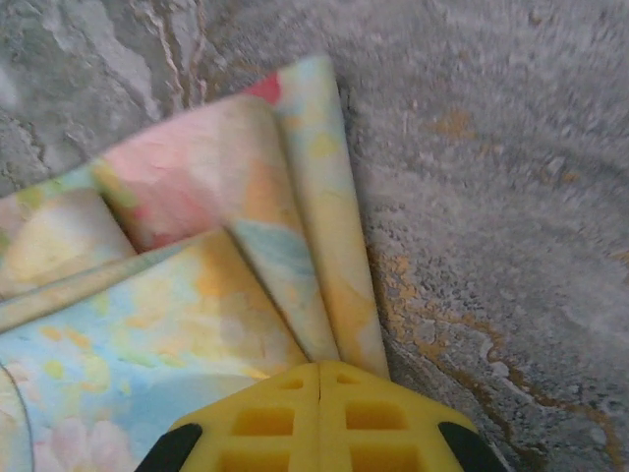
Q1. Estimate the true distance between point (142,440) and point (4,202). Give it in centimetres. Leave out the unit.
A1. 11.3

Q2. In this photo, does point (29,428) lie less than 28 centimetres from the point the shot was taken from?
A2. yes

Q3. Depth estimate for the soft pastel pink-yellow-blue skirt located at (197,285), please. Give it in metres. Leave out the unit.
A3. 0.094

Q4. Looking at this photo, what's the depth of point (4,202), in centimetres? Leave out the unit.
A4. 15.4

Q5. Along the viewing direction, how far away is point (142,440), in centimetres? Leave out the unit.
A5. 11.2

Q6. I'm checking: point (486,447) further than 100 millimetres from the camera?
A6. no

